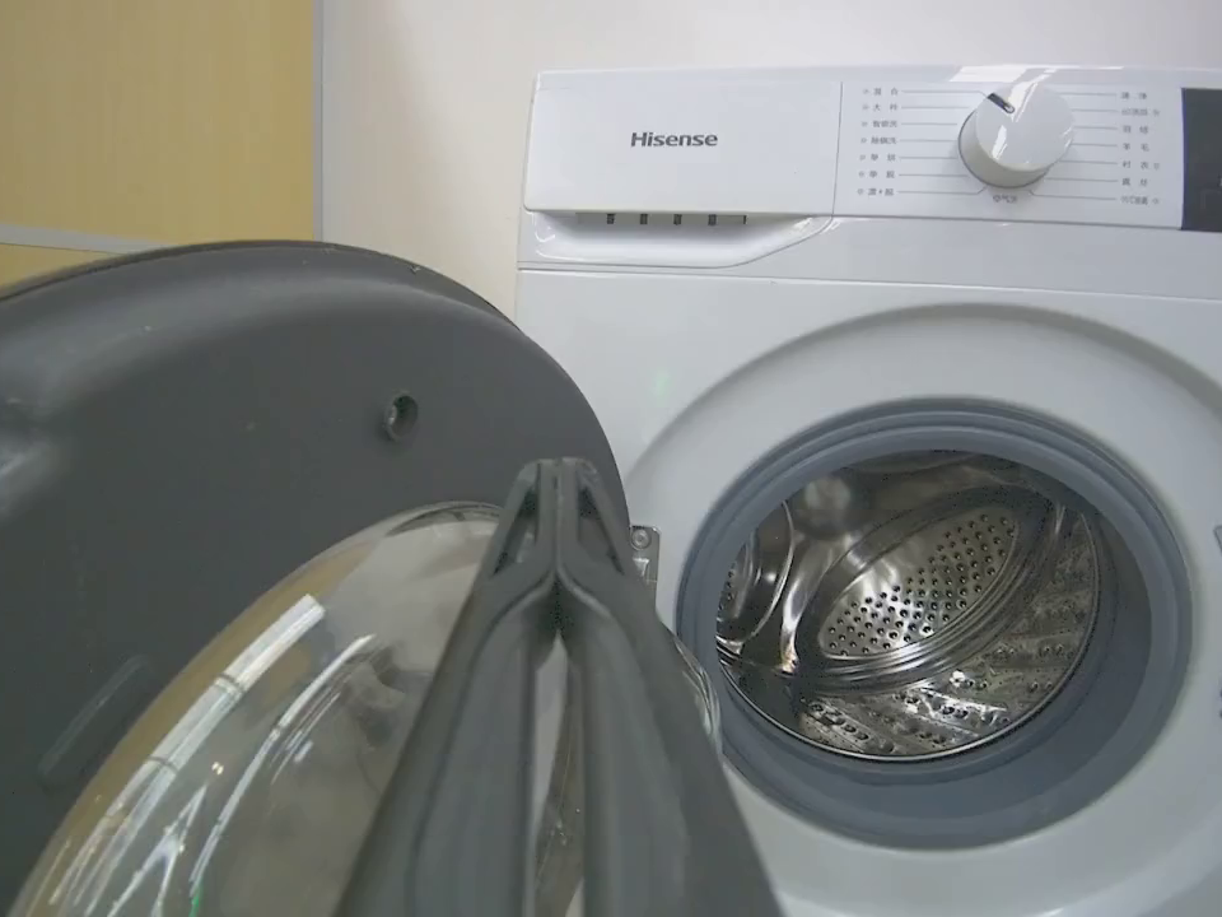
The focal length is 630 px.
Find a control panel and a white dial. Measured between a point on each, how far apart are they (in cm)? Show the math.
Control panel: at (906, 140), depth ≈ 37.6 cm
White dial: at (1013, 134), depth ≈ 35.3 cm
Offset in the image plane ≈ 5.3 cm
Depth offset = 37.6 - 35.3 = 2.3 cm
Straight-line distance = √(offset in the image plane² + depth offset²) = √(5.3² + 2.3²) = 5.8 cm
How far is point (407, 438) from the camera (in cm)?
21.2
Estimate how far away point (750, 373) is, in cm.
41.6
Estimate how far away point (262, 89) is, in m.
0.890
